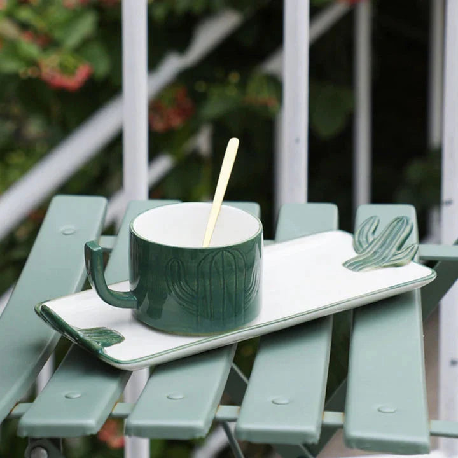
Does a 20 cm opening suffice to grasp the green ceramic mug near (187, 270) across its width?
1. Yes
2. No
1
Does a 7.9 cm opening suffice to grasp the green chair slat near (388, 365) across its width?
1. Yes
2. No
1
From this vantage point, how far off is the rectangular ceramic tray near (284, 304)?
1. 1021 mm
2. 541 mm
1
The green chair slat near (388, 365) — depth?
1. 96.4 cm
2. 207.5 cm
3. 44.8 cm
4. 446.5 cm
1
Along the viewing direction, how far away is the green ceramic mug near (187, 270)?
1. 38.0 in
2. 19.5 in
1
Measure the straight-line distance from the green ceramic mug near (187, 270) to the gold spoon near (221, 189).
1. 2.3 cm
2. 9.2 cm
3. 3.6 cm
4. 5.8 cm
2
